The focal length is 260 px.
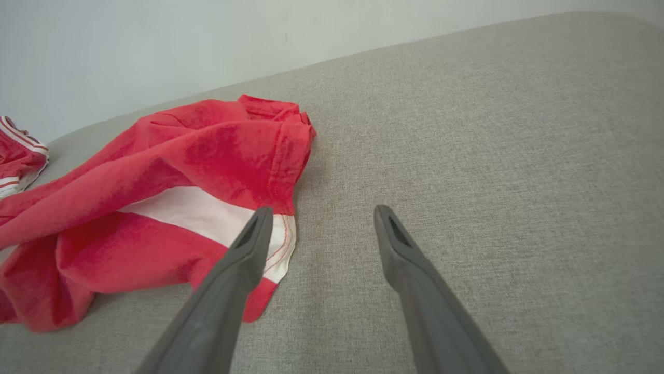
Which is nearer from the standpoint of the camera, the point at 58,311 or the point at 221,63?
the point at 58,311

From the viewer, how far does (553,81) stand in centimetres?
21.2

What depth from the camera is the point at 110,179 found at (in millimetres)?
141

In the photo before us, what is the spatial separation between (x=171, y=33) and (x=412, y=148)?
22.90 inches

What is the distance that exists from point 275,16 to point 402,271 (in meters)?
0.563

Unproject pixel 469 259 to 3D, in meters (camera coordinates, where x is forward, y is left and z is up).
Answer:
(0.142, -0.078, -0.030)

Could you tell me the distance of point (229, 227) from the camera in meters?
0.159

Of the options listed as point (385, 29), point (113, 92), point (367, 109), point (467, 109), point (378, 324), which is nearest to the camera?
point (378, 324)

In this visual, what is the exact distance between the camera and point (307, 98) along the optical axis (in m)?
0.284

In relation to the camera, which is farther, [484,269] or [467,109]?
[467,109]

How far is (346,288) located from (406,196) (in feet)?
0.243

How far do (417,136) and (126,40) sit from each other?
2.160ft

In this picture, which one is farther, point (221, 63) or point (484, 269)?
point (221, 63)

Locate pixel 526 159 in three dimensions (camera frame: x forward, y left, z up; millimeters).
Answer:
(169, -132, 32)

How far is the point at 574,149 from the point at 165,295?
0.302 metres

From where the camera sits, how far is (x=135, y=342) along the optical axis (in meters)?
0.165

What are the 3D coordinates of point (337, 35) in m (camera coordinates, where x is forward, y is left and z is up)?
(0.490, -0.010, 0.339)

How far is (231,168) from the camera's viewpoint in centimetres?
15.1

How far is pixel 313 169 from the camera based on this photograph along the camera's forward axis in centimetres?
20.9

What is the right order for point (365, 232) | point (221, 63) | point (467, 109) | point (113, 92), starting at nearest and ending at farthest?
point (365, 232)
point (467, 109)
point (221, 63)
point (113, 92)

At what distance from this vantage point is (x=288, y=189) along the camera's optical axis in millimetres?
166

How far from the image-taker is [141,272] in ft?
0.483

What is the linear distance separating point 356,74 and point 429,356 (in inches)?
12.10
